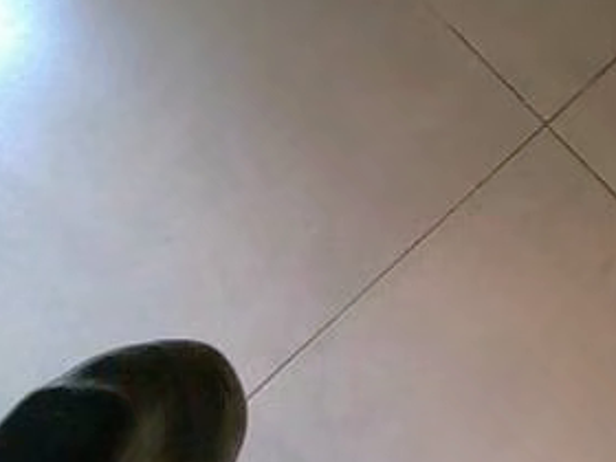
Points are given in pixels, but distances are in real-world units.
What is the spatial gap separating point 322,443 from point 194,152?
24.7 centimetres

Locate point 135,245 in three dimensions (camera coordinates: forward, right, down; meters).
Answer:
(0.728, -0.133, 0.013)

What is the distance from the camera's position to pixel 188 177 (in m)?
0.727

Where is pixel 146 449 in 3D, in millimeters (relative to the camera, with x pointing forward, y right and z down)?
(78, -14, 19)

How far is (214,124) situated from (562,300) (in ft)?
0.991

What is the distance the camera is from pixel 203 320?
2.316 ft

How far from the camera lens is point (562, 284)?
0.650 meters

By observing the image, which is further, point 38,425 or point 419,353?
point 419,353

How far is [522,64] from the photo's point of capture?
26.86 inches

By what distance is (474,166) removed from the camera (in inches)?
26.67

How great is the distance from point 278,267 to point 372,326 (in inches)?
3.40

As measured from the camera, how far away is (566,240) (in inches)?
25.75

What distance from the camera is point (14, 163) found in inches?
30.05

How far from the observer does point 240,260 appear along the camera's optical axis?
0.706 metres

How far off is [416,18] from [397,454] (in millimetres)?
334

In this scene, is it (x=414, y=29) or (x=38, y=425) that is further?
(x=414, y=29)

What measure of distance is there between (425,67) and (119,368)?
63.7cm

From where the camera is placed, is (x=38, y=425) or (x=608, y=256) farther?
(x=608, y=256)

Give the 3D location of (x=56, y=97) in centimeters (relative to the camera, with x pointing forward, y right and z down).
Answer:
(76.4, -19.7, -10.3)

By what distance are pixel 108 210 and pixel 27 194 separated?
69 mm

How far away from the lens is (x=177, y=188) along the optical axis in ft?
2.387
